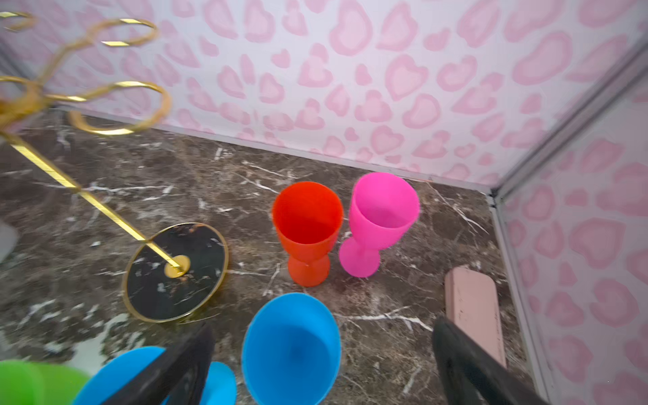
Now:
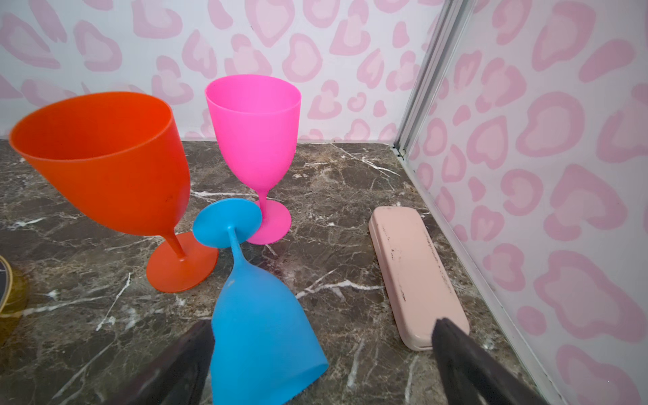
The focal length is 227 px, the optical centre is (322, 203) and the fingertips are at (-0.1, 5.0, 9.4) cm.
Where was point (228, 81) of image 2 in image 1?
[368, 182]
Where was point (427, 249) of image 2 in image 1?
[492, 322]
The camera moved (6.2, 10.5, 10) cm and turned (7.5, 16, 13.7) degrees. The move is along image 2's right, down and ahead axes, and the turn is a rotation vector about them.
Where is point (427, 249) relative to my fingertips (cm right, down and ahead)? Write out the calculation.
In image 1: (492, 322)
Lens distortion: small, but non-square pixels can throw off triangulation
Depth by eye ≈ 28.0 cm
Right of the camera ≈ 13.0 cm
Down from the camera ≈ 5.3 cm
From the fingertips = (right, down, depth) - fingertips = (13.0, 5.3, 28.0) - (-0.1, 5.0, 9.4) = (13.1, 0.3, 18.6) cm
Between the fingers? no
